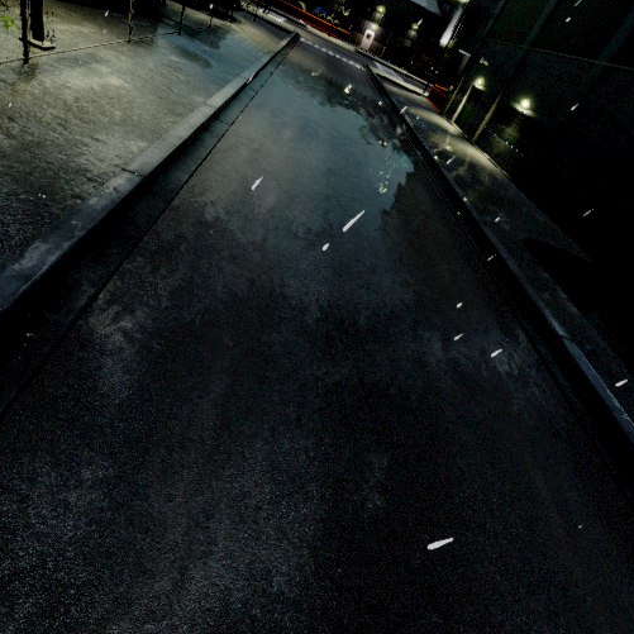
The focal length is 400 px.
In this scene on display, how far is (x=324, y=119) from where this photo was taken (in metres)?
15.3

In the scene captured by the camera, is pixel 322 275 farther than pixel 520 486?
Yes

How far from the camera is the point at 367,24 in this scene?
67242mm

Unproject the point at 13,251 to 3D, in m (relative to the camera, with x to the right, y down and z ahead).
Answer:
(-3.39, -0.73, 4.38)

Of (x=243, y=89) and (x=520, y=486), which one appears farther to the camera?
(x=243, y=89)

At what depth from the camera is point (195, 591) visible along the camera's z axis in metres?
2.47

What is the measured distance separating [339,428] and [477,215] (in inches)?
384

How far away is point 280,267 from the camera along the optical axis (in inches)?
236

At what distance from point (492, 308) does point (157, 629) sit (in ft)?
24.4

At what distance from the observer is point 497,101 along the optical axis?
25091 millimetres

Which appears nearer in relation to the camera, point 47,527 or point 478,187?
point 47,527

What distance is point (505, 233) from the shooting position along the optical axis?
13.4 meters

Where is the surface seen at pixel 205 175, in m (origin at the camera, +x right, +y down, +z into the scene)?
(-2.05, -2.58, 7.47)

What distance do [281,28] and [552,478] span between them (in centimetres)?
4269

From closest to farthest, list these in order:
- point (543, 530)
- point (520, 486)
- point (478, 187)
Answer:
point (543, 530) → point (520, 486) → point (478, 187)

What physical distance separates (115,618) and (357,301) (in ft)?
15.6

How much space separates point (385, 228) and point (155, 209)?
5.03m

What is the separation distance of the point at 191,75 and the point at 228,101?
8.98ft

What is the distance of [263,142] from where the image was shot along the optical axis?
10.4 metres

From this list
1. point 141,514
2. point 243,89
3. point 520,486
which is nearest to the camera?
point 141,514

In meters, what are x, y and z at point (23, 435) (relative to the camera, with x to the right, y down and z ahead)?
(-2.12, 0.86, 2.76)

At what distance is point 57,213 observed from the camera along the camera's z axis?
5215 mm

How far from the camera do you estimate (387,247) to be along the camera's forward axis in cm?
826
